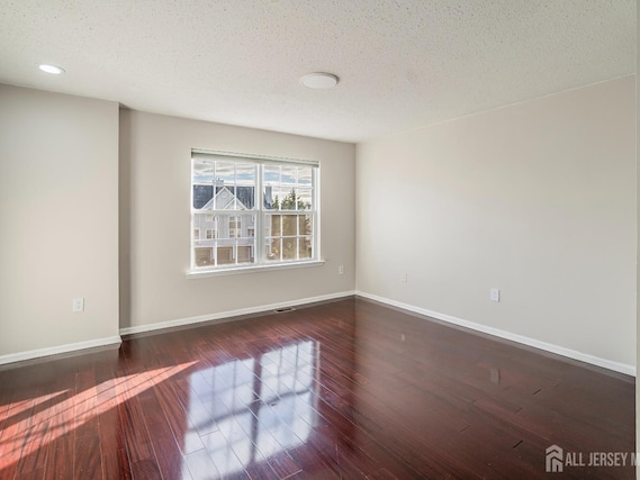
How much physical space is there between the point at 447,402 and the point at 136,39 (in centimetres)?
304

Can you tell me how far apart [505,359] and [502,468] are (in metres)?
1.52

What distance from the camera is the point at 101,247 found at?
321 centimetres

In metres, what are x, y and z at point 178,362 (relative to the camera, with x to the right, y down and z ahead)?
(-1.19, 1.03, 2.91)

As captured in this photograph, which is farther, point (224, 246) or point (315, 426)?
point (224, 246)

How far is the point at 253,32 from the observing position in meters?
2.07

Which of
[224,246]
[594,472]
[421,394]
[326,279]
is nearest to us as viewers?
[594,472]

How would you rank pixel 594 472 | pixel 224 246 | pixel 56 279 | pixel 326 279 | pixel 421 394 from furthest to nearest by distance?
pixel 326 279, pixel 224 246, pixel 56 279, pixel 421 394, pixel 594 472

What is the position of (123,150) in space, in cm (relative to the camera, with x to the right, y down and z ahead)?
(-199, -91, 349)

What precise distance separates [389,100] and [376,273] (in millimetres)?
2513

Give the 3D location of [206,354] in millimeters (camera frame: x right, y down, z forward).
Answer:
(-1007, 1014, 3083)

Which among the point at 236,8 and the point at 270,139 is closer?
the point at 236,8

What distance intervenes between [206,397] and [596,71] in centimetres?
366

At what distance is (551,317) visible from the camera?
330cm

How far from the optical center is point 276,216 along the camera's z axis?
4713 mm

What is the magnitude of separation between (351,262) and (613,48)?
146 inches

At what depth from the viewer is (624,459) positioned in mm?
1854

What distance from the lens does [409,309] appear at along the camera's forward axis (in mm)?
4575

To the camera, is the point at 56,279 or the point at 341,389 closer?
the point at 341,389

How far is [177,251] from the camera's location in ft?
12.7

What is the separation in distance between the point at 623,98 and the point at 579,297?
1611 millimetres

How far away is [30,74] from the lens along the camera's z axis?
2.60 m

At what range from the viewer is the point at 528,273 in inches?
136
